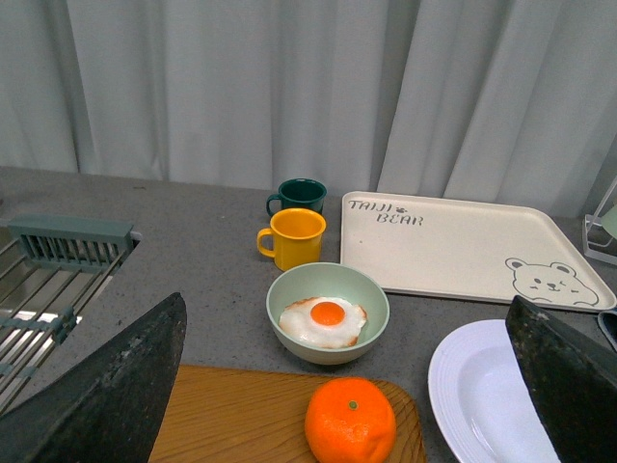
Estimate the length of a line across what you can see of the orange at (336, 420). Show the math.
True size ~ 7.2 cm
Endpoints: (305, 420), (394, 420)
Size in pixels = 394 - 305 = 89 px
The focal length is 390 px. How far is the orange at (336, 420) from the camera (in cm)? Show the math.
Depth = focal length * true size / size in pixels = 390 * 7.2 / 89 = 31.6 cm
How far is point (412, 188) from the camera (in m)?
0.73
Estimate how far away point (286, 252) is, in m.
0.52
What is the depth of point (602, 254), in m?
0.62
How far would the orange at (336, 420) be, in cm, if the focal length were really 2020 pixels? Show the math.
Depth = focal length * true size / size in pixels = 2020 * 7.2 / 89 = 163.4 cm
